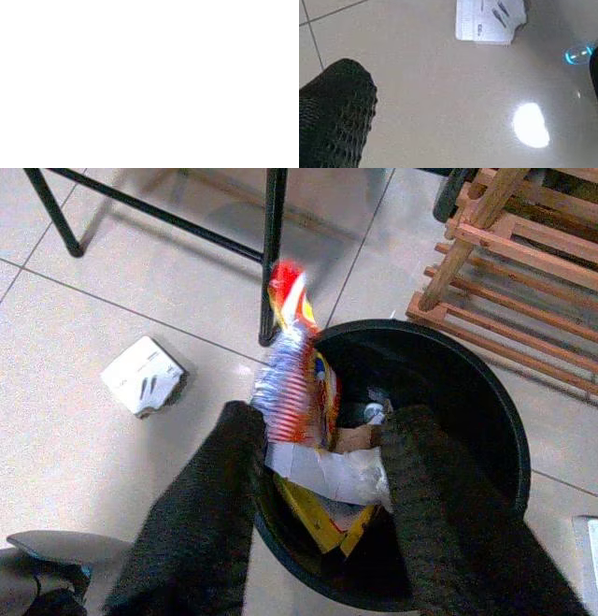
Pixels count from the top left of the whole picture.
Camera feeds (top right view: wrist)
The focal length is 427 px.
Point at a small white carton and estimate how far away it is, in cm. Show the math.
Position in the image: (488, 12)
Endpoints: (456, 12), (526, 12)
Apparent span = 526 - 456 = 70 px
Actual span ~ 11.4 cm
Distance = focal length * actual span / apparent span = 427 * 11.4 / 70 = 69.5 cm
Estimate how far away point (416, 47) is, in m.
0.72
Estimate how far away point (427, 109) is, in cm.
72.1
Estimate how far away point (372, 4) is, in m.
0.74
